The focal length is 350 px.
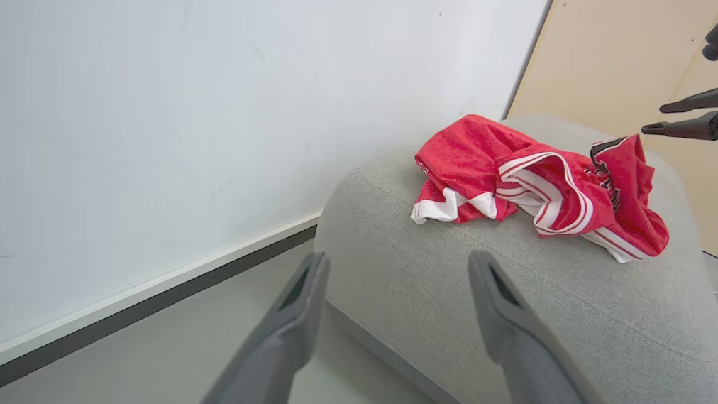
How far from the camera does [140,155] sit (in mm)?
508

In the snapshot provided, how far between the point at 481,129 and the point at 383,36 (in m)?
0.421

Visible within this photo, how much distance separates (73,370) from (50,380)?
29mm

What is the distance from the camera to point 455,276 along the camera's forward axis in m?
0.419

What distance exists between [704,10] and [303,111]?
4.742 feet

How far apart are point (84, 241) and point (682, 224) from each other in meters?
0.914

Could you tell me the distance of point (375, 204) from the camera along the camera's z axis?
0.492 m

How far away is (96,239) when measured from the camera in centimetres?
50.8

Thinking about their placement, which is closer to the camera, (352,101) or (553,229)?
(553,229)

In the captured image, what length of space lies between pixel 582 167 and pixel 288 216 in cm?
59.6

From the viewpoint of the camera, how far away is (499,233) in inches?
16.62

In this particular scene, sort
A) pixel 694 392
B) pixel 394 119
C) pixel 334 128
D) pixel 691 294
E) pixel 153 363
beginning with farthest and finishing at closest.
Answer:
pixel 394 119 > pixel 334 128 > pixel 153 363 > pixel 691 294 > pixel 694 392

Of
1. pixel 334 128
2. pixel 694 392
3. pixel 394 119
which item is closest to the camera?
pixel 694 392

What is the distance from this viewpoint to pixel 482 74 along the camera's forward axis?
125.5 centimetres

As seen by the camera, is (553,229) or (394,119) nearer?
(553,229)

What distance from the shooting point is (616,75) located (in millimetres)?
1315

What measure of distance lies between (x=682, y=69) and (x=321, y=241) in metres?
1.493

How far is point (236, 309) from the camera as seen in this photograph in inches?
26.50

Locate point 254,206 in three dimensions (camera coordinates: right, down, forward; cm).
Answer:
(-20.9, 1.1, 71.7)

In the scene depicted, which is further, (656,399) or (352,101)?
(352,101)

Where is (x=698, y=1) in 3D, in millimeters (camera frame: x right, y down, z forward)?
(1172, -704, 1104)

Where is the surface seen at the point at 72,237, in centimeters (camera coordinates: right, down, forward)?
(-38.4, 4.8, 48.2)

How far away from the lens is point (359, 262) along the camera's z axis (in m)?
0.505
